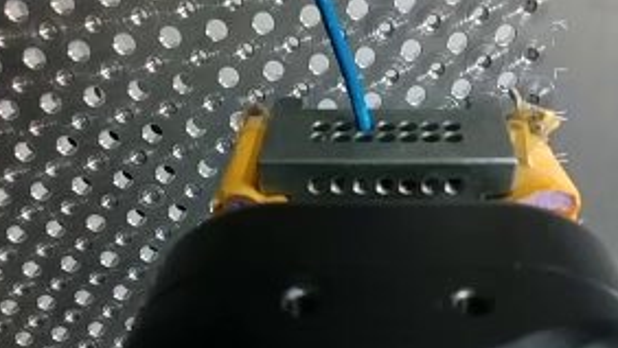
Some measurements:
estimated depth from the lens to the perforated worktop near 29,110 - 31 cm
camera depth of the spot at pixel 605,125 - 29 cm
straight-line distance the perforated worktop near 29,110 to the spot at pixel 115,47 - 5 cm
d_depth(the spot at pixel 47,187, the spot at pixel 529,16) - 5 cm
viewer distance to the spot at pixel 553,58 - 28 cm
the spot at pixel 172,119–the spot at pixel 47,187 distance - 7 cm
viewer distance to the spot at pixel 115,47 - 29 cm
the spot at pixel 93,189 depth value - 32 cm
